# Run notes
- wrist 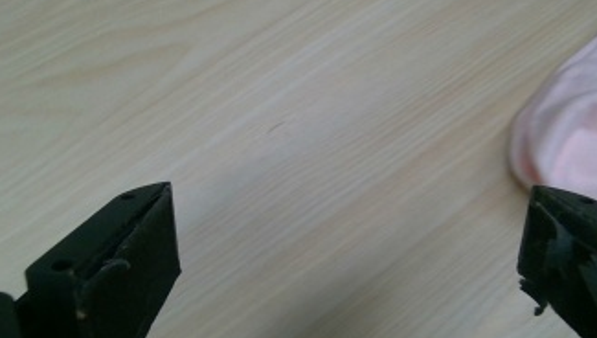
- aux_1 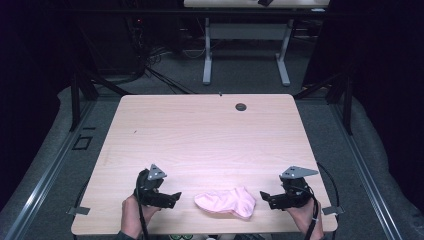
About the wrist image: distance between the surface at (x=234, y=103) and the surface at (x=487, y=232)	118 millimetres
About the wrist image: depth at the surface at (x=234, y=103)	176 millimetres
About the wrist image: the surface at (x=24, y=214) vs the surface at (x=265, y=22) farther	The surface at (x=265, y=22)
